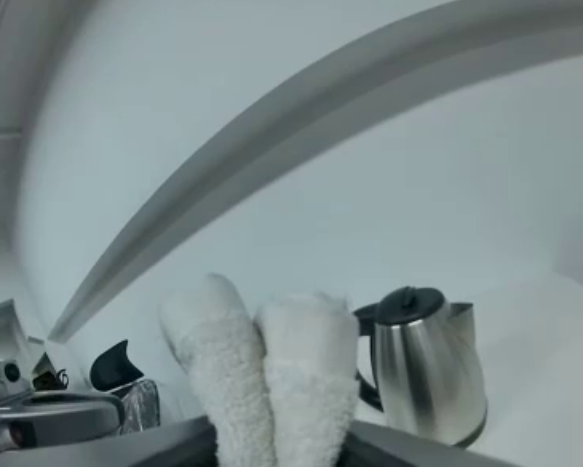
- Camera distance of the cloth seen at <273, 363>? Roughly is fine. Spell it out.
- Seven centimetres
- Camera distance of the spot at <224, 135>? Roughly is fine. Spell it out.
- Sixty-five centimetres
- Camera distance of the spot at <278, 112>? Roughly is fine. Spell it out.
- Sixty-six centimetres
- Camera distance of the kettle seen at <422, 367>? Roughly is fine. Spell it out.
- Twenty-three centimetres
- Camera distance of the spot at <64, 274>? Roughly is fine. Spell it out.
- One hundred twenty-one centimetres
